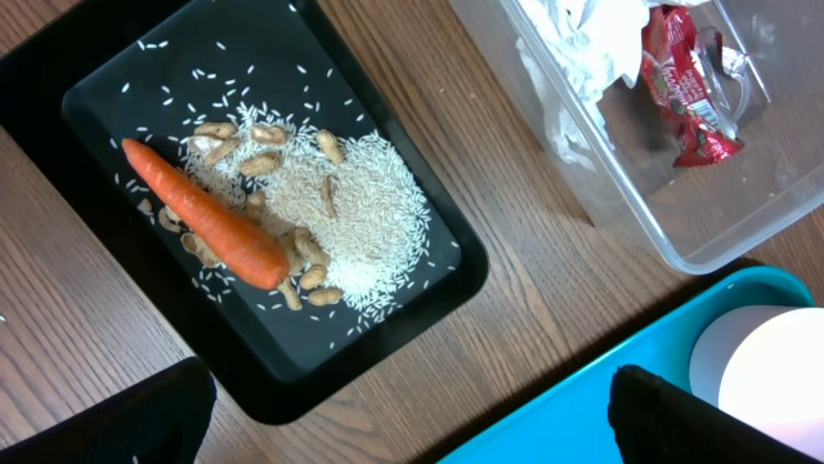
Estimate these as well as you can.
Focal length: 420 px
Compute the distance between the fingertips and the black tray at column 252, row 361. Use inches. 9.6 in
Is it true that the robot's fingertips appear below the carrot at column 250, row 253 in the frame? yes
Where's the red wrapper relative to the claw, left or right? right
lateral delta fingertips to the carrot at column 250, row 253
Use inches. 4.0 in left
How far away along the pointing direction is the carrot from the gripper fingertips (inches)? 6.3 in
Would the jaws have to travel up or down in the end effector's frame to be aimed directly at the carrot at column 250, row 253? down
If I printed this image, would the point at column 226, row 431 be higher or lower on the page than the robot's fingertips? lower
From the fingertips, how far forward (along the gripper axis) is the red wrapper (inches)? 8.0 in
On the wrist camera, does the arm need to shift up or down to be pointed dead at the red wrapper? up
